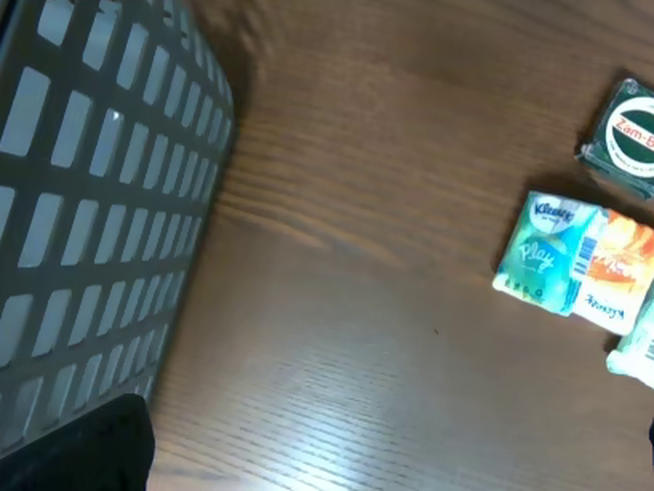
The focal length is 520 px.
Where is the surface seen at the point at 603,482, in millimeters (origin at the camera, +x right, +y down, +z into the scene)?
(199, 171, 350)

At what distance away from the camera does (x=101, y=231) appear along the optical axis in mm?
239

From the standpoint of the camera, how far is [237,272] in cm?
39.6

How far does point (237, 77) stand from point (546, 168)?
240 mm

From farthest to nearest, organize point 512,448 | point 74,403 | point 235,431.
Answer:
point 235,431, point 512,448, point 74,403

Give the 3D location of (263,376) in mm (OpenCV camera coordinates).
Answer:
(-45, 96, 391)

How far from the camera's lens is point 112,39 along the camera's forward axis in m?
0.20

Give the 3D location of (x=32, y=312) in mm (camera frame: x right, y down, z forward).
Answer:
(-106, 25, 205)

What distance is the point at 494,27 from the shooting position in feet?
1.22

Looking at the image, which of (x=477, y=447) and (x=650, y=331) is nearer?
(x=650, y=331)

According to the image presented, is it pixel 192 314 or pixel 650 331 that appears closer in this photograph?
pixel 650 331

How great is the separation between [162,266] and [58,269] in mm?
111

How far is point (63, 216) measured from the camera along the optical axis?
0.21 metres

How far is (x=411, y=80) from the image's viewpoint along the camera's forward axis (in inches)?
15.02

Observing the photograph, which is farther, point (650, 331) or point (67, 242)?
point (650, 331)

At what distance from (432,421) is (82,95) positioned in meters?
0.30

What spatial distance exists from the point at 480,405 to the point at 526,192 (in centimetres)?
15.9

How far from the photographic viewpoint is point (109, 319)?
274mm

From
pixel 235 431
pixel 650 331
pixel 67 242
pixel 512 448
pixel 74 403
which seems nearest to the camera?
pixel 67 242

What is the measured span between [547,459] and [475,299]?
12.7 centimetres

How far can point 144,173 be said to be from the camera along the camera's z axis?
26.5 centimetres

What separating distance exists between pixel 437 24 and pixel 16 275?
0.32 m

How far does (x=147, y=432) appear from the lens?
105 mm
